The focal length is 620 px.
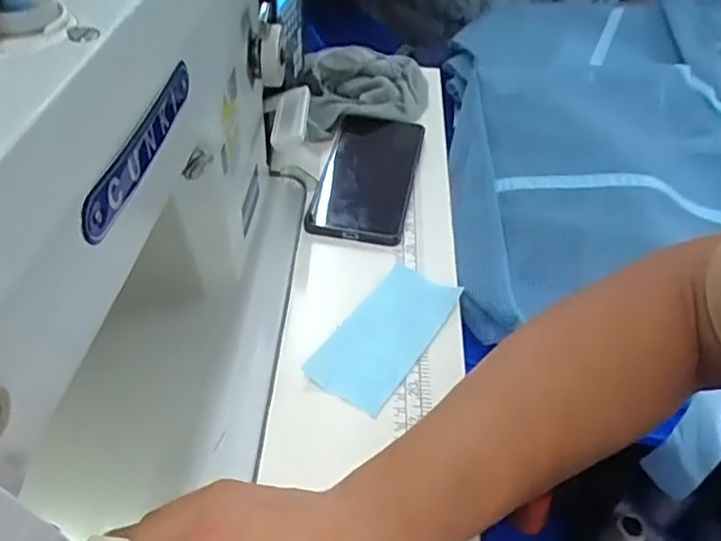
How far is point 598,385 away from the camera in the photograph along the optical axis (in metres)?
0.33

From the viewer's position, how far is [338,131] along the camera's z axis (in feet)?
1.87

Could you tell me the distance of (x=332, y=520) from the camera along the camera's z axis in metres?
0.27

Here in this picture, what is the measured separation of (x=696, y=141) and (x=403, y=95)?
602mm

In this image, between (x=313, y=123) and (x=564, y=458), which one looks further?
(x=313, y=123)

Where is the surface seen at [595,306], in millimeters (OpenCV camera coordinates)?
(135, 21, 354)

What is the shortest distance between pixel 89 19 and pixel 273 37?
17.4 centimetres

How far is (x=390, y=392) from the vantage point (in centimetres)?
38.2

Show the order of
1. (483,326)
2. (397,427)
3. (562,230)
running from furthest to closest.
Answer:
(562,230) → (483,326) → (397,427)

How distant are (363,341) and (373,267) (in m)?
0.09

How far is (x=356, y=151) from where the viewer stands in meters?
0.54

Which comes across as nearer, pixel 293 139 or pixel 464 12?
pixel 293 139

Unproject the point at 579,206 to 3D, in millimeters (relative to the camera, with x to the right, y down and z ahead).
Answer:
(264, -77, 745)

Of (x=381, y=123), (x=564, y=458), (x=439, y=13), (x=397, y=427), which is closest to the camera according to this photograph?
(x=564, y=458)

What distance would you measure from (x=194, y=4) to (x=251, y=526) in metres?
0.25

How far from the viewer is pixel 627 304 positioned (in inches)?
13.72

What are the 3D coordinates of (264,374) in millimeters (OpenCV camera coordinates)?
(-62, 67, 400)

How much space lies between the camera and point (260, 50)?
0.40 m

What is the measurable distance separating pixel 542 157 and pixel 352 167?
1.767ft

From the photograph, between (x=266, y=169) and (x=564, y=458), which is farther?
(x=266, y=169)

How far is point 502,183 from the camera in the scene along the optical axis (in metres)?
0.74

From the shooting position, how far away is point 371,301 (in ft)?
1.42

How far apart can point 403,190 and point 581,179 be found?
0.34 m
